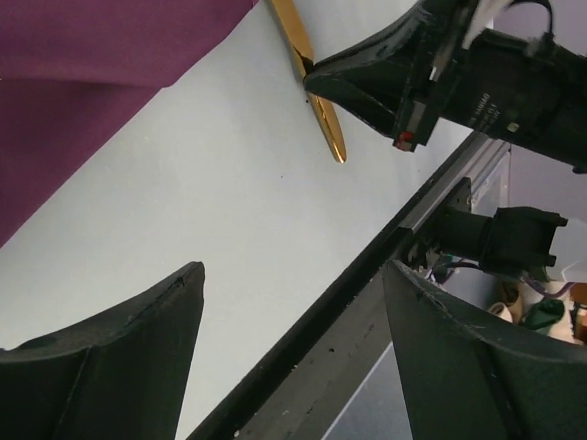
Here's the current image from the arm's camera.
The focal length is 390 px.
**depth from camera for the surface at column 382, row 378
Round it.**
About 51 centimeters

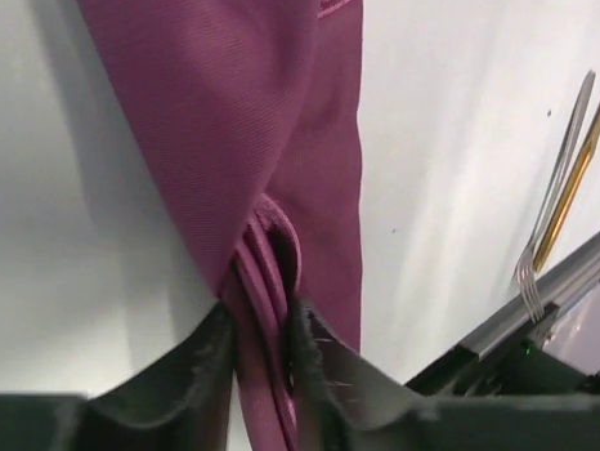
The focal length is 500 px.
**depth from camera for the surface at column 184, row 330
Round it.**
About 17 centimeters

